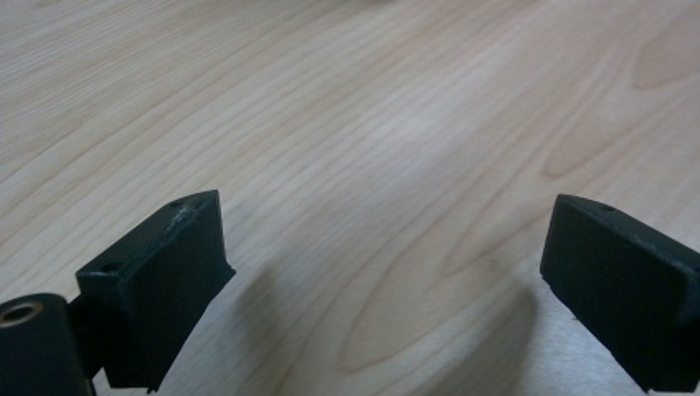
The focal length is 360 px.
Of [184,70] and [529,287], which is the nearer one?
[529,287]

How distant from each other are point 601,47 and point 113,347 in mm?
191

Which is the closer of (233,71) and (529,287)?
(529,287)

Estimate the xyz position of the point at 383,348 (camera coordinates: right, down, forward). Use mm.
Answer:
(9, 41, 97)

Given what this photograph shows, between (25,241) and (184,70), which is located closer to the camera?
(25,241)

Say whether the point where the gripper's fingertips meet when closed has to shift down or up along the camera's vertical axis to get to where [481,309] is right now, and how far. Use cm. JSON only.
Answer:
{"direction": "down", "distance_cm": 2.4}

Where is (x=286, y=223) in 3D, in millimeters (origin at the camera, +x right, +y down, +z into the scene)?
(-21, 8, 116)

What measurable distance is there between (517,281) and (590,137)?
0.205 ft

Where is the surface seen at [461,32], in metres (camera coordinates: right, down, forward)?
(0.048, -0.073, 0.155)

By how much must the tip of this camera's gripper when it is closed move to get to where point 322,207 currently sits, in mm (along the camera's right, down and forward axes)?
(-19, -5, 5)

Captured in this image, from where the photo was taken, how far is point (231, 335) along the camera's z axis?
0.331ft

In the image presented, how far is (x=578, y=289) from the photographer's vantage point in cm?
8.0

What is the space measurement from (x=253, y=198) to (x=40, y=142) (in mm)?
90

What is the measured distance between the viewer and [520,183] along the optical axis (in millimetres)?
119

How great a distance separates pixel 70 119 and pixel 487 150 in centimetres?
16.1

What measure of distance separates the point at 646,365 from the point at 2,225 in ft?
0.595

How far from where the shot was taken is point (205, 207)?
0.277ft

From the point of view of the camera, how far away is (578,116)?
13.1 cm

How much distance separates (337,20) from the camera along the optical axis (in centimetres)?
16.3

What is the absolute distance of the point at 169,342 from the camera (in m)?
0.071

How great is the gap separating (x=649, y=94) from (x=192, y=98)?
0.581 ft

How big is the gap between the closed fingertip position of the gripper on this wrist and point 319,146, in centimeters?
3.7

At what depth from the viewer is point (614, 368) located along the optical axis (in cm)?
9.3

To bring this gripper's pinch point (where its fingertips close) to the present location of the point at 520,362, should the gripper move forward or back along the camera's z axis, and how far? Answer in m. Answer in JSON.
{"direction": "back", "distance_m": 0.019}

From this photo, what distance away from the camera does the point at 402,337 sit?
0.324 feet

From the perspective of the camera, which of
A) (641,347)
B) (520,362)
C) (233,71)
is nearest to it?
(641,347)

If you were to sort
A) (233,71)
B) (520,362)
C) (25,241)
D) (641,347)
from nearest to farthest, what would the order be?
(641,347)
(520,362)
(25,241)
(233,71)
